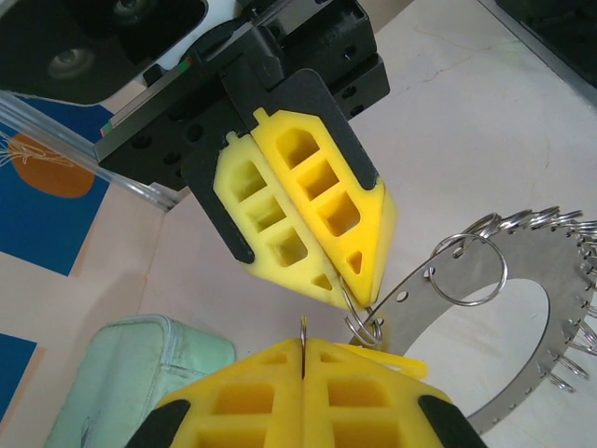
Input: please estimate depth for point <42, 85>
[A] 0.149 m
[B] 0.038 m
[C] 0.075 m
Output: C
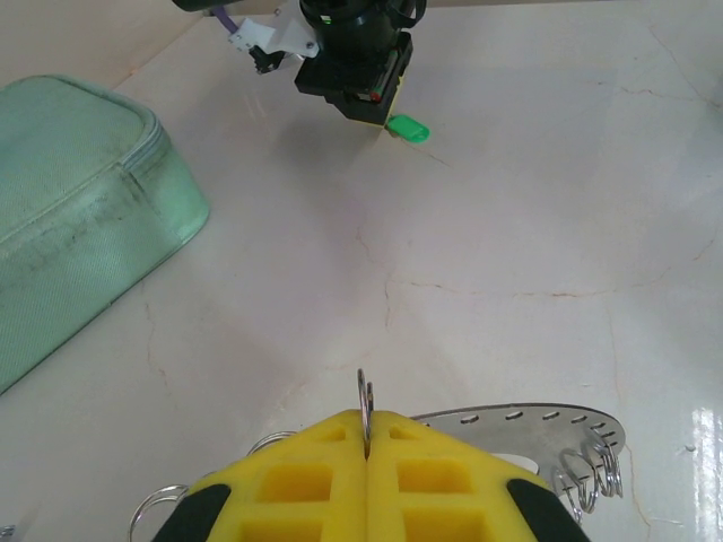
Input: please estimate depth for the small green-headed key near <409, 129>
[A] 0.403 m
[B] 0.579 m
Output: A
